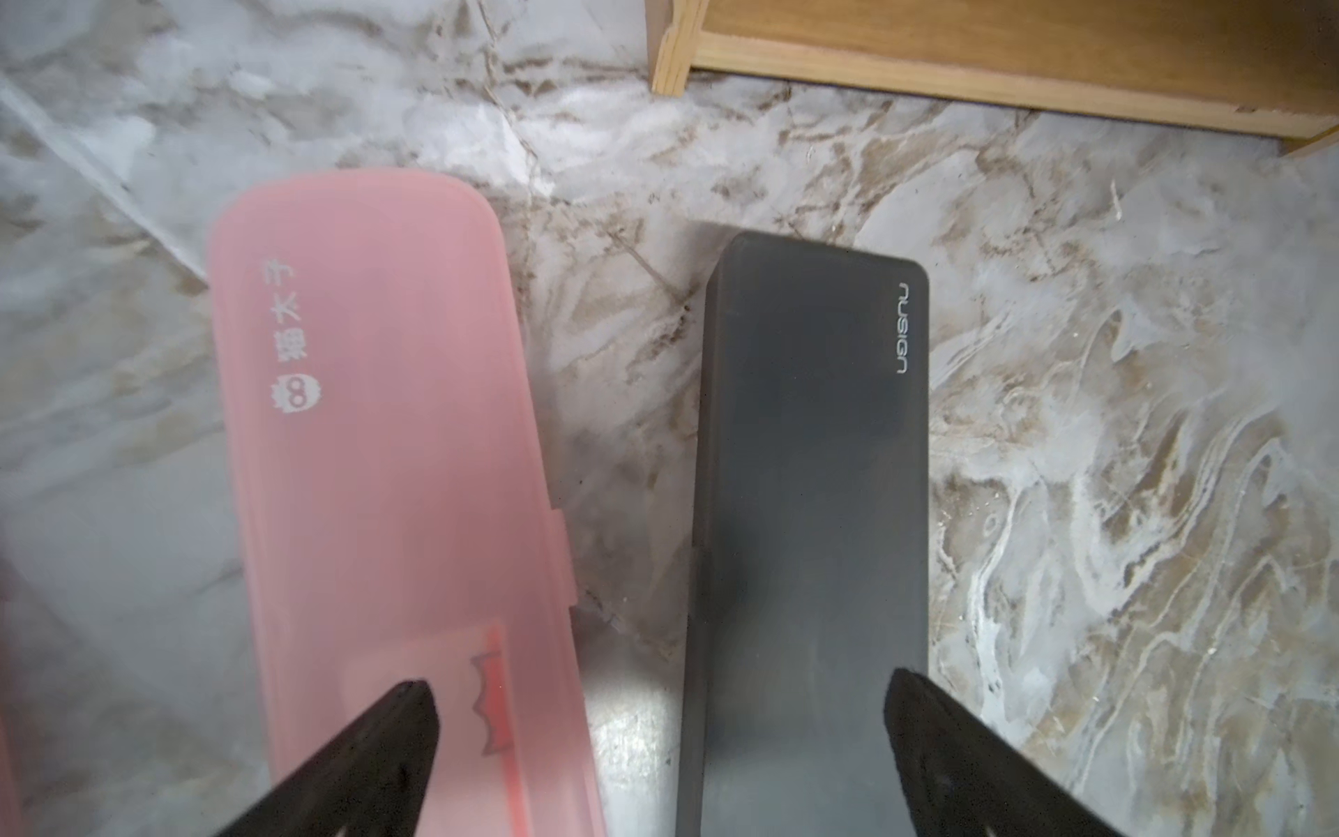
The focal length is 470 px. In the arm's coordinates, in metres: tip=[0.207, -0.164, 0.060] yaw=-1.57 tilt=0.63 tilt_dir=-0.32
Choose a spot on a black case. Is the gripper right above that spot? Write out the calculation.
Black case: at (811, 507)
Where the gripper would land: (624, 630)
Gap right in the image ≈ 0.050 m
Gap up in the image ≈ 0.036 m
Image right, in the arm's axes = (cos(yaw), sin(yaw)) = (cos(-1.57), sin(-1.57)) = (0.001, -1.000)
Image up, in the arm's axes = (-sin(yaw), cos(yaw)) = (1.000, 0.001)
Move = gap right × image right + gap up × image up = 0.050 × (0.001, -1.000) + 0.036 × (1.000, 0.001) = (0.036, -0.050) m
New position = tip + move = (0.207, -0.164) + (0.036, -0.050) = (0.243, -0.214) m
Distance to move = √(0.036² + (-0.050)²) = 0.062 m
Lined up (within 0.02 m)? 0.062 ≥ 0.02, so no
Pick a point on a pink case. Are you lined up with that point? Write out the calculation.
Pink case: at (406, 536)
Where the gripper would land: (624, 630)
Gap right in the image ≈ -0.058 m
Gap up in the image ≈ 0.030 m
Image right, in the arm's axes = (cos(yaw), sin(yaw)) = (cos(-1.57), sin(-1.57)) = (0.001, -1.000)
Image up, in the arm's axes = (-sin(yaw), cos(yaw)) = (1.000, 0.001)
Move = gap right × image right + gap up × image up = -0.058 × (0.001, -1.000) + 0.030 × (1.000, 0.001) = (0.030, 0.058) m
New position = tip + move = (0.207, -0.164) + (0.030, 0.058) = (0.237, -0.106) m
Distance to move = √(0.030² + 0.058²) = 0.065 m
Lined up (within 0.02 m)? 0.065 ≥ 0.02, so no
